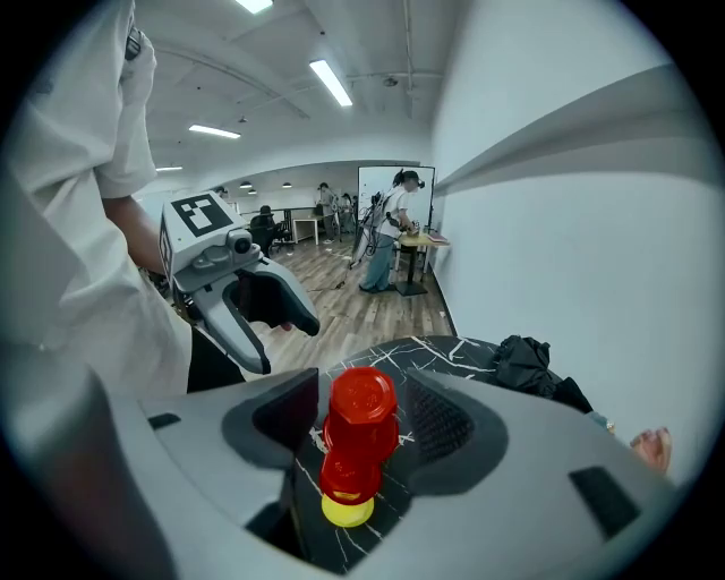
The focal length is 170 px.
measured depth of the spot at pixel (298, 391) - 7 centimeters
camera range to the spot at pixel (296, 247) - 422 centimeters
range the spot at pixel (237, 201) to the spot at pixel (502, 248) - 630 centimeters
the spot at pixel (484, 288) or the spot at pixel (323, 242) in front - the spot at pixel (484, 288)
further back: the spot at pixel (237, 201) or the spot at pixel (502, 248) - the spot at pixel (237, 201)
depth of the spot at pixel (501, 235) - 88 centimeters
